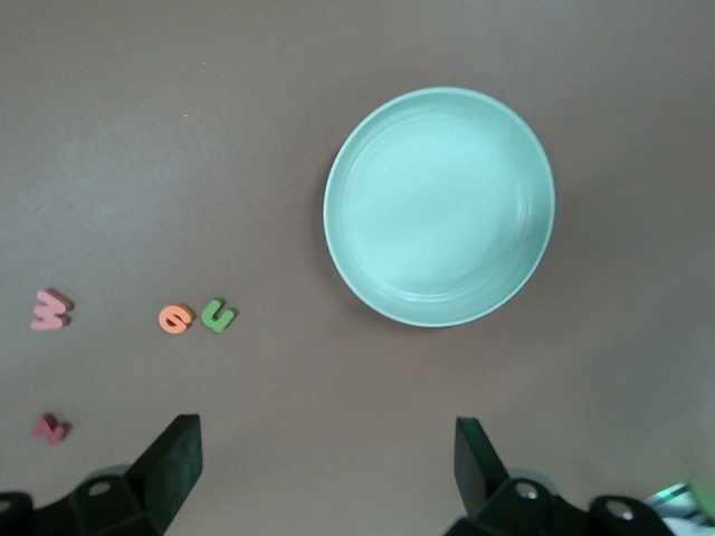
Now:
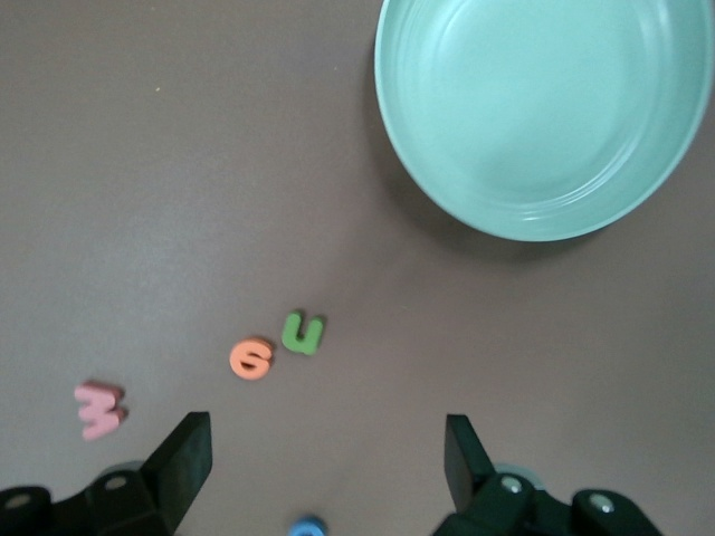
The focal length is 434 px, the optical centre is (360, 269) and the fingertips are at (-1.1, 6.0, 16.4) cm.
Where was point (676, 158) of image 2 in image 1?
[510, 295]
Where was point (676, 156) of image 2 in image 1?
[510, 294]
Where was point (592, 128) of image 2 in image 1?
[463, 261]
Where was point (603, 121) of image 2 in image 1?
[472, 258]
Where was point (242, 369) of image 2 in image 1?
[165, 323]
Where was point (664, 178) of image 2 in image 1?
[499, 305]
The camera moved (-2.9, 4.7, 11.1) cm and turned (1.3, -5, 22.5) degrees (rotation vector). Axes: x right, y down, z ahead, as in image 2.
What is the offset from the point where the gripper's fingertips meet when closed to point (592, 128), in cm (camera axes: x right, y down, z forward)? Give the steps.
In image 1: (463, 261)
Lens distortion: small
Corrected for the turn = (463, 261) rotated by (-1.3, 5, -22.5) degrees = (493, 223)
Parallax in x = 493 - 592 = -99 px
Pixels from centre = 493 - 360 = 133 px
Depth = (focal length * move right - pixels from centre * move ahead) / parallax = (434 * (-2.9) - 133 * 11.1) / (-99) = (-1258.6 - 1476.3) / (-99) = -2734.9 / (-99) = 27.6 cm
Right of the camera ~ 14.9 cm
Down from the camera ~ -9.1 cm
Offset = (right, down, depth) - fingertips = (14.9, -9.1, 27.6) - (-1.1, 6.0, 16.4) = (16.0, -15.1, 11.2) cm
If I closed now, would that point be between the fingertips? no
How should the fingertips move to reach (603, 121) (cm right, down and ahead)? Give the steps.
In image 1: (472, 258)
Lens distortion: small
Corrected for the turn = (472, 258) rotated by (-1.3, 5, -22.5) degrees = (501, 217)
Parallax in x = 501 - 603 = -102 px
Pixels from centre = 501 - 360 = 141 px
Depth = (focal length * move right - pixels from centre * move ahead) / parallax = (434 * (-2.9) - 141 * 11.1) / (-102) = (-1258.6 - 1565.1) / (-102) = -2823.7 / (-102) = 27.7 cm
Right of the camera ~ 15.7 cm
Down from the camera ~ -9.6 cm
Offset = (right, down, depth) - fingertips = (15.7, -9.6, 27.7) - (-1.1, 6.0, 16.4) = (16.8, -15.6, 11.3) cm
If I closed now, would that point be between the fingertips? no
